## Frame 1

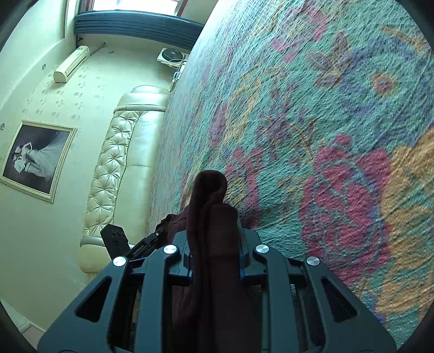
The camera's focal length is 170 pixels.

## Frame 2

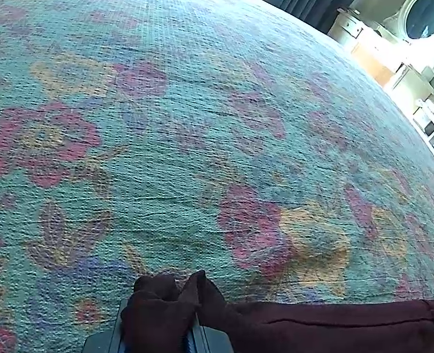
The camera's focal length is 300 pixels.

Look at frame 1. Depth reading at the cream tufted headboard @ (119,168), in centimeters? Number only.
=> 115.4
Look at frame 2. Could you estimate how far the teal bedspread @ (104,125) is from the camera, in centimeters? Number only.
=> 16.7
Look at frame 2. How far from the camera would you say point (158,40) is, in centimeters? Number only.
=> 29.2
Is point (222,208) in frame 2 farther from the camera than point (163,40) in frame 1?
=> No.
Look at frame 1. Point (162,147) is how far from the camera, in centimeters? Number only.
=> 101.4
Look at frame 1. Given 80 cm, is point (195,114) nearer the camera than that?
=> Yes.
